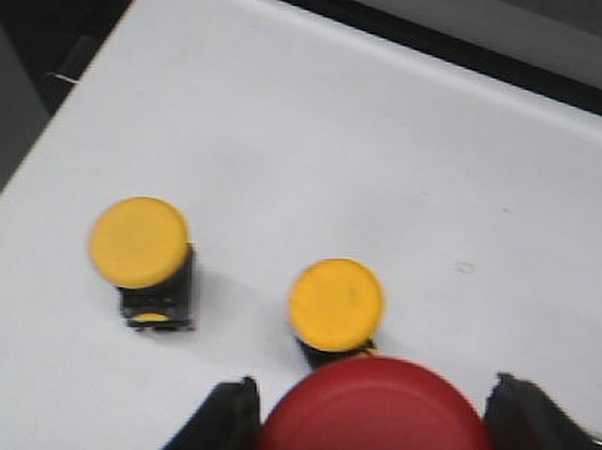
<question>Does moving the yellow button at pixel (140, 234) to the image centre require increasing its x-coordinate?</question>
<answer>yes</answer>
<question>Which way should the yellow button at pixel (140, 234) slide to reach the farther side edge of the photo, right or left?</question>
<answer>right</answer>
